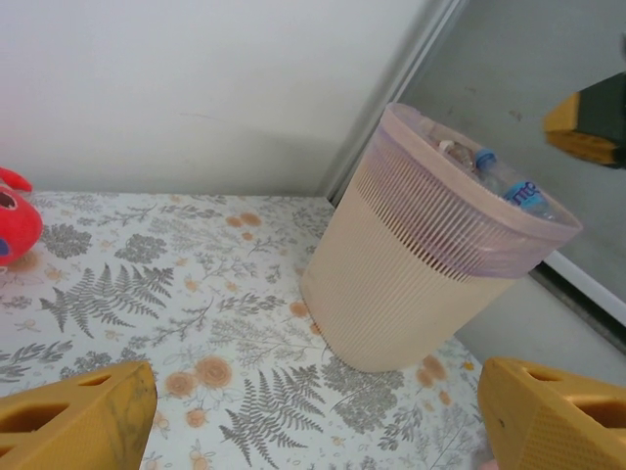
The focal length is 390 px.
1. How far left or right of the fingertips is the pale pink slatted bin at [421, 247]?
119 millimeters to the right.
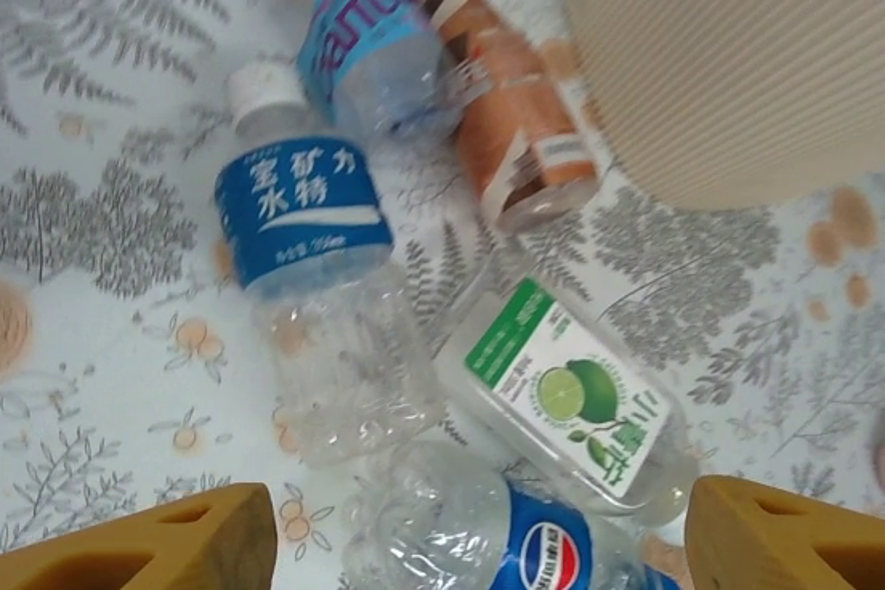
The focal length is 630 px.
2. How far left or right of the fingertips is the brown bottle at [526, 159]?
22 millimeters to the right.
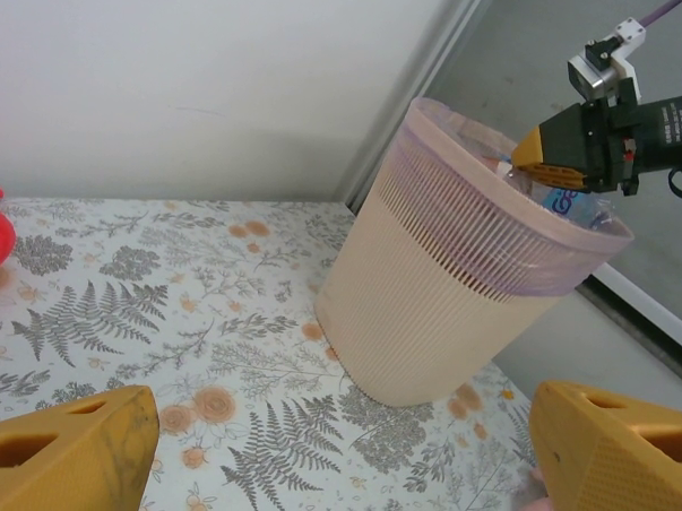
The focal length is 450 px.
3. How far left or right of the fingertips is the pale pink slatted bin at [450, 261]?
108 millimeters to the right.
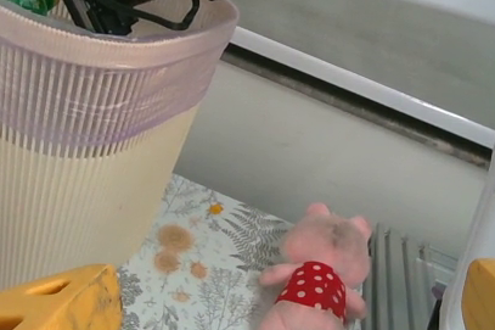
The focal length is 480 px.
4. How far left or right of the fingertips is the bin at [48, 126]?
171 millimeters to the left.
